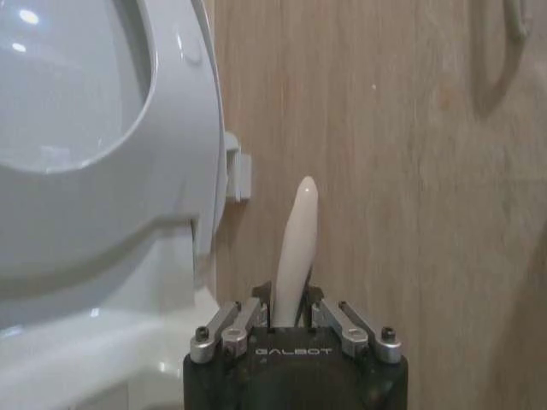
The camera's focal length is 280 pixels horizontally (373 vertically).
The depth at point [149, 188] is 310 millimeters.
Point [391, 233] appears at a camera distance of 489 millimeters.
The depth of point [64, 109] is 282 millimeters.
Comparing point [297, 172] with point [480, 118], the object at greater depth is point [297, 172].
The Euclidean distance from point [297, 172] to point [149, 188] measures 363 millimeters.
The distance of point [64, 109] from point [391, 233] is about 483 millimeters.
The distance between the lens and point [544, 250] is 366 millimeters.
